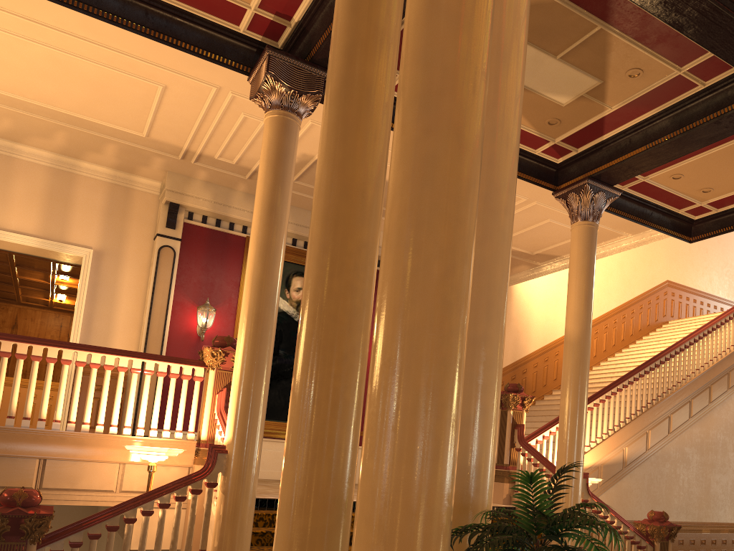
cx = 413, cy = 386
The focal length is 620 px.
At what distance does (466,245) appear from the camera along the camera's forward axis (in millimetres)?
2253

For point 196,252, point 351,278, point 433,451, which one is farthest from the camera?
point 196,252

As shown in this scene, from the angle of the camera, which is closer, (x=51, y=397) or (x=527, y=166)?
(x=527, y=166)

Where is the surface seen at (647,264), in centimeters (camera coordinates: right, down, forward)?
(617, -328, 1674)

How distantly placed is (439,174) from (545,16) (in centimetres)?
453

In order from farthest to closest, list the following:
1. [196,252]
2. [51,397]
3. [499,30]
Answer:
[51,397]
[196,252]
[499,30]

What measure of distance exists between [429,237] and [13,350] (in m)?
14.7

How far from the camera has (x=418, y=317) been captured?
215 centimetres

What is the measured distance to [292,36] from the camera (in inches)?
246

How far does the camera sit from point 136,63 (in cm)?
713

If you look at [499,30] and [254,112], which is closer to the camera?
[499,30]

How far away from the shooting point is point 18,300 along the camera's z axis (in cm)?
1342

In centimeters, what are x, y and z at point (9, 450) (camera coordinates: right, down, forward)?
(-389, 62, 597)

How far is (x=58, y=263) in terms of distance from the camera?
1011cm

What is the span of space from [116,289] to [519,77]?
846cm

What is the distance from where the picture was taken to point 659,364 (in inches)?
429

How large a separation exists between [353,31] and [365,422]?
2034mm

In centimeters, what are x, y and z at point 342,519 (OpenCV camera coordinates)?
(-33, 61, 285)

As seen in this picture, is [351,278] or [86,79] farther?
[86,79]

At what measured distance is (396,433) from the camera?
2116 mm

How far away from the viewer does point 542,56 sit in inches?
247

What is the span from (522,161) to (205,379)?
492 centimetres

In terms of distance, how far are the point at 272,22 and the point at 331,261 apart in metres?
4.48
